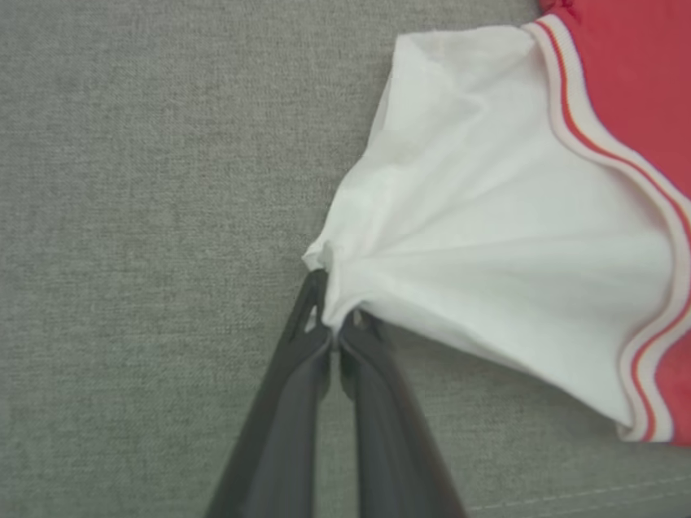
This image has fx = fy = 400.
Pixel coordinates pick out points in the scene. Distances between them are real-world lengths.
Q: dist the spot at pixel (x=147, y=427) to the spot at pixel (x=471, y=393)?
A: 0.093 m or so.
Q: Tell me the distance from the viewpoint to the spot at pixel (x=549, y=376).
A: Close to 0.122 m.
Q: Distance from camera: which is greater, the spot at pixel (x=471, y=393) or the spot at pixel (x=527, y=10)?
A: The spot at pixel (x=527, y=10).
